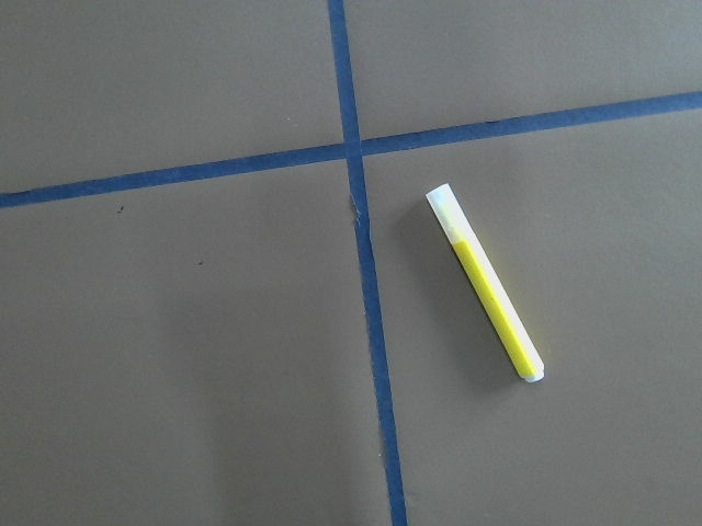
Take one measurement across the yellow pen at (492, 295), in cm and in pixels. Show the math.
Real span ≈ 13.2 cm
Edge pixels: (437, 189), (536, 380)
Span in the image = sqrt((536 - 437)^2 + (380 - 189)^2) = 215 px
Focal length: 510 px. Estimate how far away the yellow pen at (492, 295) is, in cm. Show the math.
Distance from the camera = focal length * real span / span in the image = 510 * 13.2 / 215 = 31.3 cm
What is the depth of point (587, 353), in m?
0.317
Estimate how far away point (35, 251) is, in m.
0.343
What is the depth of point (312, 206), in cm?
32.7
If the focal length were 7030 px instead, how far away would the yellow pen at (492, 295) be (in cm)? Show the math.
Distance from the camera = focal length * real span / span in the image = 7030 * 13.2 / 215 = 431.6 cm
